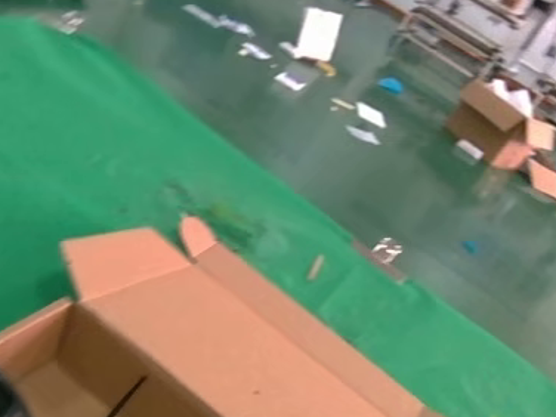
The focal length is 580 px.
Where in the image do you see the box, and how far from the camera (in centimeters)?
(262, 380), 40.2 centimeters

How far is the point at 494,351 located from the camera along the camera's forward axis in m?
0.643

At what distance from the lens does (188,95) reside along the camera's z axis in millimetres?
2738

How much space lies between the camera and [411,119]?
4.223 m

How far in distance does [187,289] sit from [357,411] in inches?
6.47

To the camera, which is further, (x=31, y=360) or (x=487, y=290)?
(x=487, y=290)

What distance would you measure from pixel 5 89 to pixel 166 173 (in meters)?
0.189

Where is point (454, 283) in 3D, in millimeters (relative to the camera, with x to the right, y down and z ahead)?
(778, 331, 2590)

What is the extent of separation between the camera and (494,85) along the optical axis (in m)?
3.961

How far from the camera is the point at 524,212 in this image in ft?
12.766

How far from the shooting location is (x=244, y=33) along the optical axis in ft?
12.935

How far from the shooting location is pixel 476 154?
156.45 inches

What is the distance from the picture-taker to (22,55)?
66.9 cm

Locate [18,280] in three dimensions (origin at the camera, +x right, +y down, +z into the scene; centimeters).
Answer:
(-18.5, 5.1, 40.2)

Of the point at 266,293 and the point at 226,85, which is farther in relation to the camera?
the point at 226,85

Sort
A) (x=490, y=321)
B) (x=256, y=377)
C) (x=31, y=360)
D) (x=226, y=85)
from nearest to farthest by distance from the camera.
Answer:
(x=31, y=360) → (x=256, y=377) → (x=490, y=321) → (x=226, y=85)

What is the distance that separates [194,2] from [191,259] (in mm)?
3750

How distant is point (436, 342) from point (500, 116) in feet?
11.696
